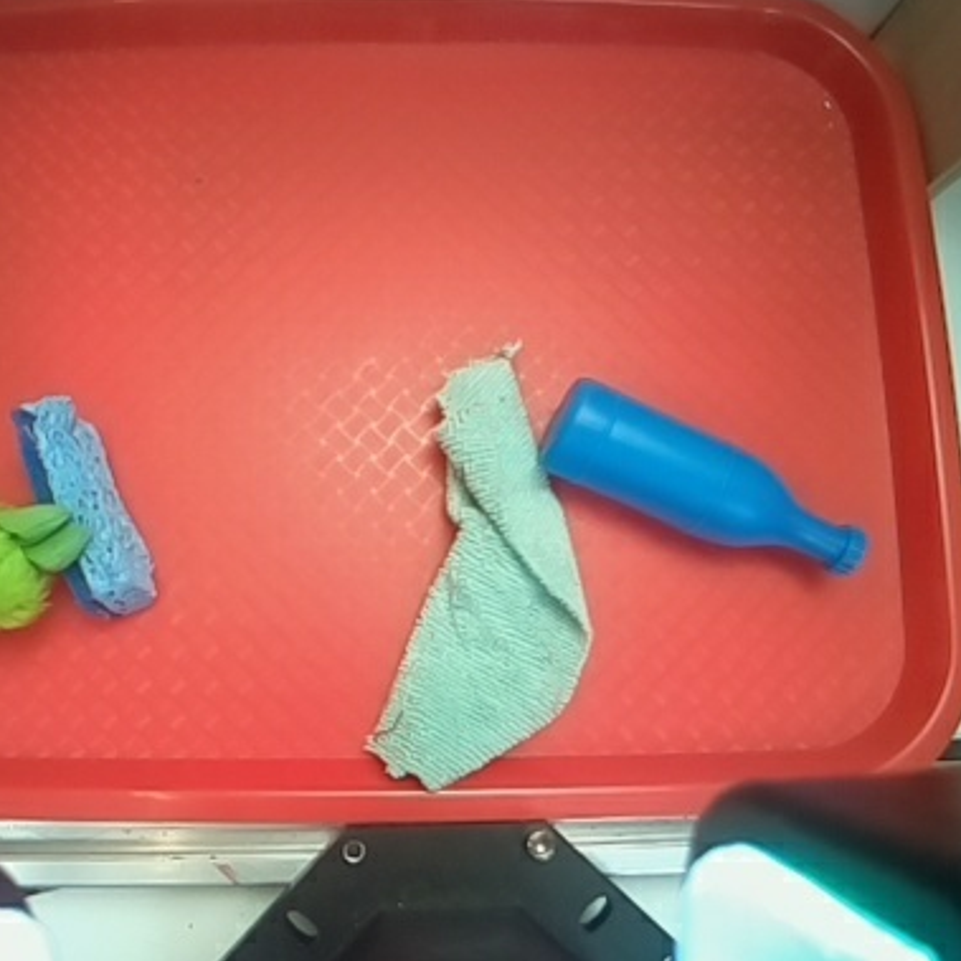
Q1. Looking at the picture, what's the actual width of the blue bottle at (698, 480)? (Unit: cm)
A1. Approx. 3.2 centimeters

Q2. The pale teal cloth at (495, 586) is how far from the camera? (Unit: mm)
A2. Approx. 277 millimeters

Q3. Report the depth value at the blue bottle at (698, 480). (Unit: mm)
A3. Approx. 268 millimeters

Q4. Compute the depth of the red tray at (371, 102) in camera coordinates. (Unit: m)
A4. Approx. 0.301 meters

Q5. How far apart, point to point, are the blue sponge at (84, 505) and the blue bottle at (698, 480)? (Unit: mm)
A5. Approx. 195 millimeters

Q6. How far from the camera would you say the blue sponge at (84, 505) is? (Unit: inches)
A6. Approx. 10.2 inches

